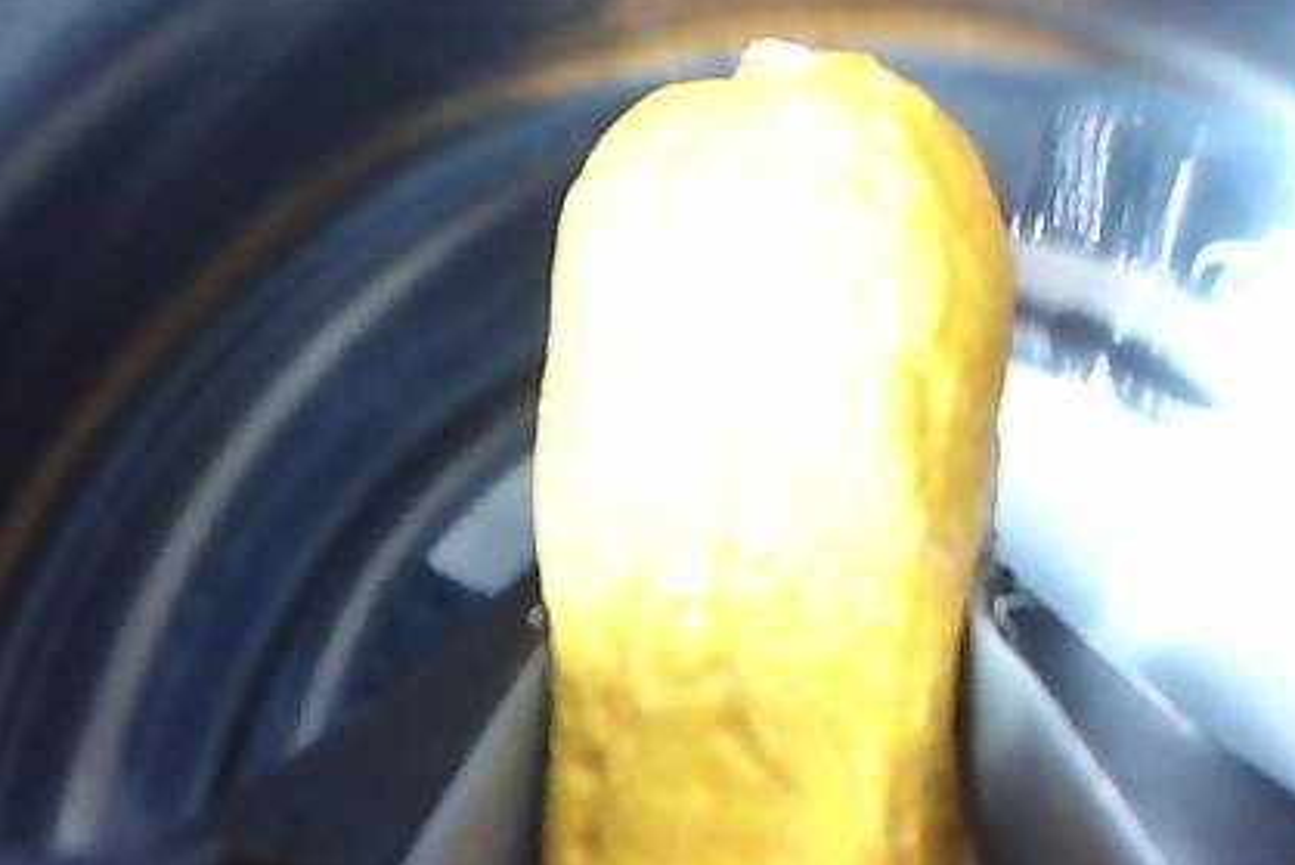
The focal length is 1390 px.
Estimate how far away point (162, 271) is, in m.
0.13
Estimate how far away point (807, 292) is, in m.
0.10
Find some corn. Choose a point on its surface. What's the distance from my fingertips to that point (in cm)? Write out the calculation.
Where the fingertips would meet: at (764, 594), depth ≈ 13.4 cm
Corn: at (772, 578), depth ≈ 10.0 cm
Ahead = object depth − fingertip depth = 10.0 − 13.4 = -3.4 cm
Right of the fingertips ≈ 0.1 cm
Down from the fingertips ≈ -0.8 cm
Straight-line distance = √(ahead² + right² + down²) = √((-3.4)² + 0.1² + (-0.8)²) = 3.5 cm
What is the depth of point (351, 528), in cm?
14.4
